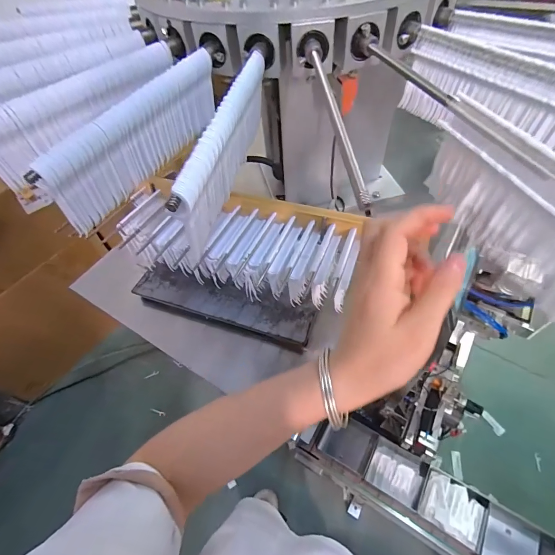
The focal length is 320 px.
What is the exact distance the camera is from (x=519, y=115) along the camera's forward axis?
271 mm

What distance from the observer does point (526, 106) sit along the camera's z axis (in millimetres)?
264

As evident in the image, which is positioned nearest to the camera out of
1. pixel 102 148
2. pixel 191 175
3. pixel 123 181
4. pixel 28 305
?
pixel 191 175

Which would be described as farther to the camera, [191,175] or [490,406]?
[490,406]

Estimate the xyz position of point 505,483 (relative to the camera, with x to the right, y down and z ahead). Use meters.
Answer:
(0.855, 0.775, 1.184)

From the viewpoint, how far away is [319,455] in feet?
3.262

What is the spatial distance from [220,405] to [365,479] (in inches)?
33.17

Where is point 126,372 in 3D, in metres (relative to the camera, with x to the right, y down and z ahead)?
(-0.693, 0.438, 1.449)

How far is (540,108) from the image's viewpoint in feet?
0.844

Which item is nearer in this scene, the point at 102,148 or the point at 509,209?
the point at 509,209

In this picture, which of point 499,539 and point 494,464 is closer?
point 499,539

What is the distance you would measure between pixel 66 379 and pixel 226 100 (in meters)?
1.609

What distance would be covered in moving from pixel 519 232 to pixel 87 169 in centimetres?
31.1

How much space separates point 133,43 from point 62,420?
158.6cm

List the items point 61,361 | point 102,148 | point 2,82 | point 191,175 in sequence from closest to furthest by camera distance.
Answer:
point 191,175 < point 102,148 < point 2,82 < point 61,361

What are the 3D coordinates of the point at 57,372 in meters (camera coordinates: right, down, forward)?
(-1.022, 0.440, 1.463)

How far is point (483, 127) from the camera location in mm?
210

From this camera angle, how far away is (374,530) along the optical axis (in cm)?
104.5

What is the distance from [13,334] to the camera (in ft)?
3.960

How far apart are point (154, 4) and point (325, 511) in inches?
54.56

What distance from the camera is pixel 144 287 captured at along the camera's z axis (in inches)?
20.21

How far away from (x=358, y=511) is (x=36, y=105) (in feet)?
4.407

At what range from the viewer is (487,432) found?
125.3 cm
